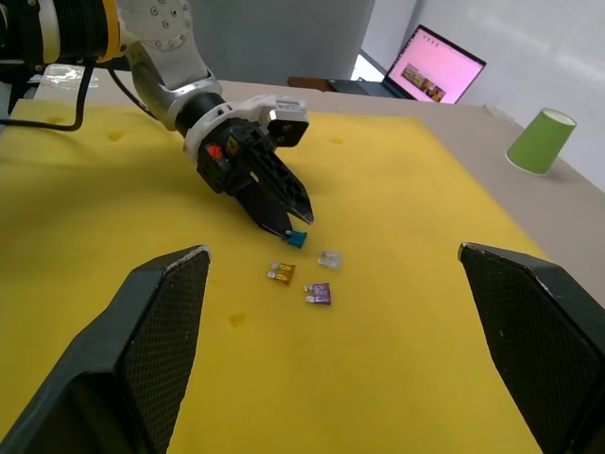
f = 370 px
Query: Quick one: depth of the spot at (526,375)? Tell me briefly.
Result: Approximately 7.4cm.
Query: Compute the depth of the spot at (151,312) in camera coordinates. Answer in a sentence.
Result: The spot at (151,312) sits about 6.6cm away.
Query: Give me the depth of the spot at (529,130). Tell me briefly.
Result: About 56.8cm.
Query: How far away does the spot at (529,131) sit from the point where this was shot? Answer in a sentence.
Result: The camera is 56.7cm from the spot at (529,131).
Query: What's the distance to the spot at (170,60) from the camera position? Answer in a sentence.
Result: That's 29.2cm.
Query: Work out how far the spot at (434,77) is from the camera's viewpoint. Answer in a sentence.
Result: That's 118.8cm.
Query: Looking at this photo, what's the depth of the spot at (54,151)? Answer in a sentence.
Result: It's 32.6cm away.
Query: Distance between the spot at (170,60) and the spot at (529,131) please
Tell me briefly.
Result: roughly 53.1cm
